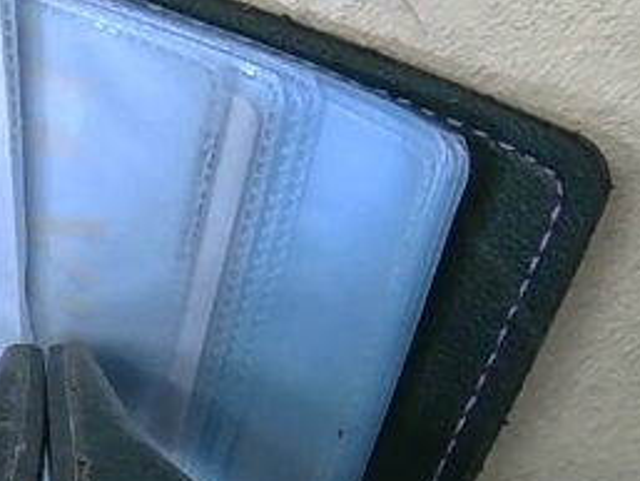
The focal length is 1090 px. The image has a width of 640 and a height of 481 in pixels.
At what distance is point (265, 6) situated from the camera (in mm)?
129

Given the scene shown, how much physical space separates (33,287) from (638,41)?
79 mm

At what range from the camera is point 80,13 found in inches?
4.99

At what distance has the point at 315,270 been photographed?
0.127m

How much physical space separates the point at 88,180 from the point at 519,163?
0.168 ft

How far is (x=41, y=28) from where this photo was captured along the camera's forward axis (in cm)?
12.9

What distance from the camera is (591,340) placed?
0.128m

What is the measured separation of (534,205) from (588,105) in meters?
0.012

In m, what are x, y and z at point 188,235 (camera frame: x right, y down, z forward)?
(-0.016, -0.001, 0.132)

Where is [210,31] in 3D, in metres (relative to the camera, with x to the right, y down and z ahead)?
(-0.013, -0.024, 0.126)

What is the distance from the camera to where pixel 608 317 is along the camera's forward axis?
0.415 ft

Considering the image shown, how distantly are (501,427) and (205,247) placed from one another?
0.041m

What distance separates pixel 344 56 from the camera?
0.124 m

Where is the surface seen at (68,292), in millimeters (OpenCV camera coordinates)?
(-34, 7, 142)

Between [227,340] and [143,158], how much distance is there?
25 millimetres

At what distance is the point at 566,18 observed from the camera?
118 mm

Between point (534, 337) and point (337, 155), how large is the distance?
28mm

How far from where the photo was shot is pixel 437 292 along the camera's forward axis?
0.124 metres
